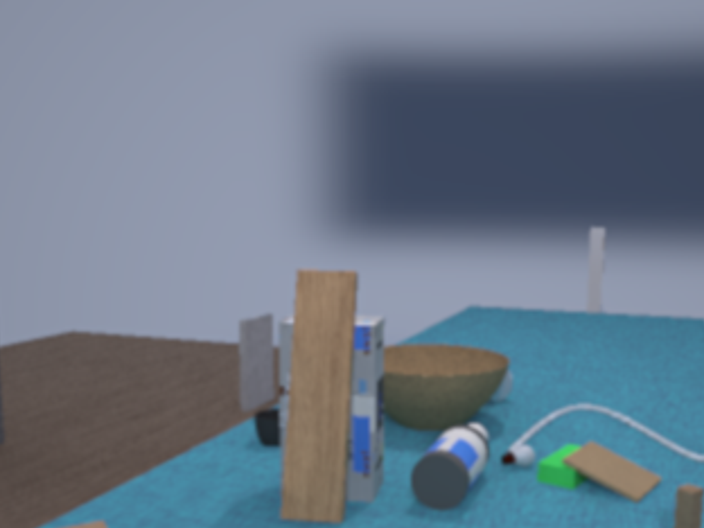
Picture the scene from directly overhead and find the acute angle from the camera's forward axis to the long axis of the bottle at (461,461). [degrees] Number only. 22
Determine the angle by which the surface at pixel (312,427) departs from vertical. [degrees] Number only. 15
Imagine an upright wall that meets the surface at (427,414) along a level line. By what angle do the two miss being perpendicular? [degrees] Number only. 49
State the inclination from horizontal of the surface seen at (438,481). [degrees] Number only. 90
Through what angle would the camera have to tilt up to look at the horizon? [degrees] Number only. 4
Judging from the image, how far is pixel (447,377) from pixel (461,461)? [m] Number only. 0.187
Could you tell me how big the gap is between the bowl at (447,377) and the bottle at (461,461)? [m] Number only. 0.063
